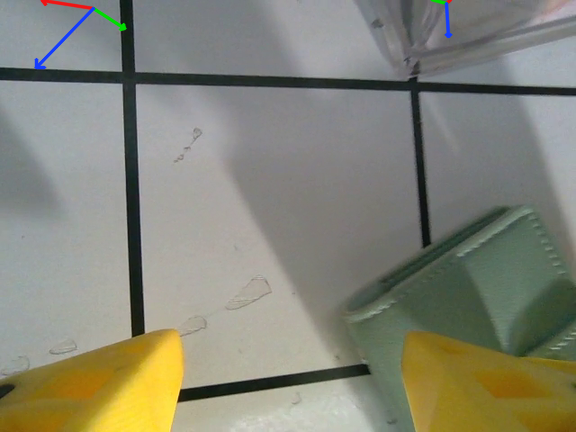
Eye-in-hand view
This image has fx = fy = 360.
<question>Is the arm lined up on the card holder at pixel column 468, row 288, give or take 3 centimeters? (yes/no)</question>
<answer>no</answer>
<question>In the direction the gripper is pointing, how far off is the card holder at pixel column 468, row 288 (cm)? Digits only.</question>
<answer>2.9</answer>
